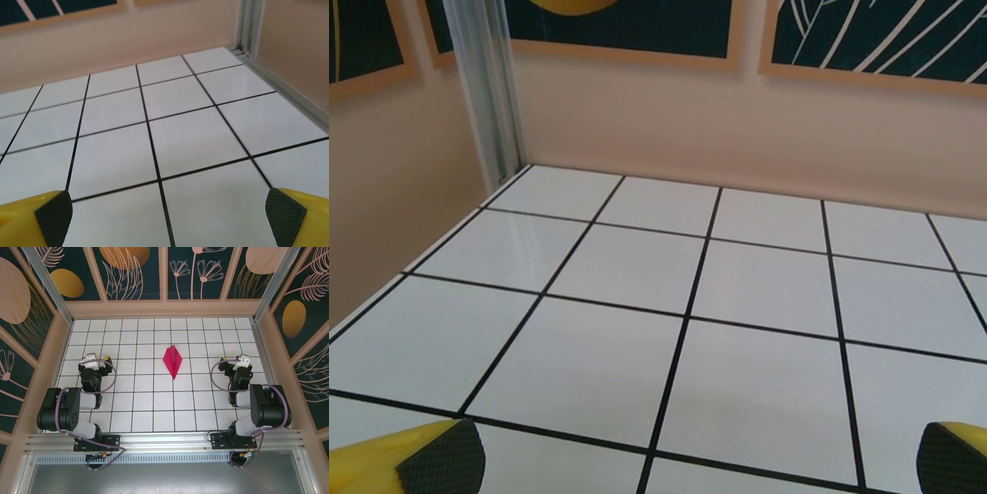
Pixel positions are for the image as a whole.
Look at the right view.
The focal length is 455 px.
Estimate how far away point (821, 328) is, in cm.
29.5
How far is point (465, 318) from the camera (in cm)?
28.5
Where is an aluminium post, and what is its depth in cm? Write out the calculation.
Location: (495, 92)
Opposite edges: (464, 97), (514, 85)
Span in the image = sqrt((514 - 464)**2 + (97 - 85)**2) = 51 px
Physical span ~ 5.2 cm
Depth = focal length * physical span / span in the image = 455 * 5.2 / 51 = 46.4 cm
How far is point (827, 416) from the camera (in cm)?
24.0
